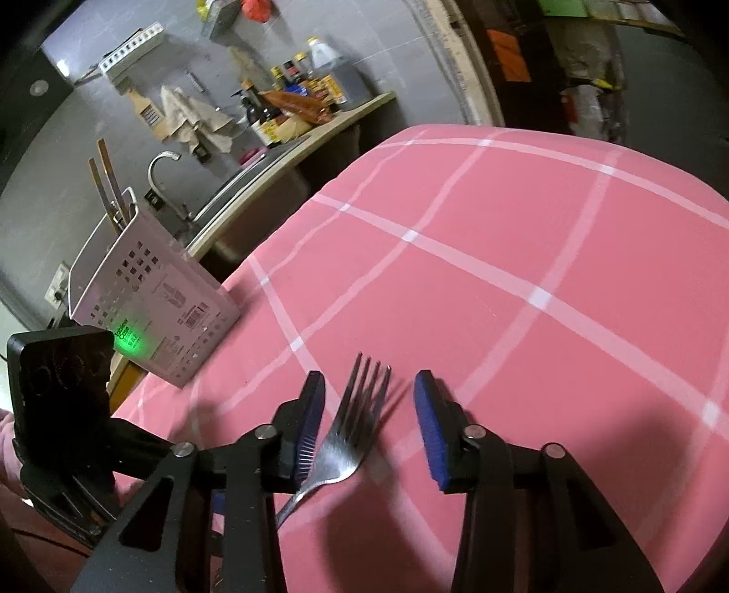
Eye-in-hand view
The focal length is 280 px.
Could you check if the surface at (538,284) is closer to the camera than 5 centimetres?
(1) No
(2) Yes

(1)

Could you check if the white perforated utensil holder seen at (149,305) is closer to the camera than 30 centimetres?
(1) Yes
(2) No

(1)

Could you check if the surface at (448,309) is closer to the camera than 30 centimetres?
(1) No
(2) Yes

(2)

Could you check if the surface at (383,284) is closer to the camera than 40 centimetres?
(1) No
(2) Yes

(2)

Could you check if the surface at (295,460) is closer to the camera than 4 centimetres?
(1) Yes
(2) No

(2)

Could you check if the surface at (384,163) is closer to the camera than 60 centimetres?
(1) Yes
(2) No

(1)

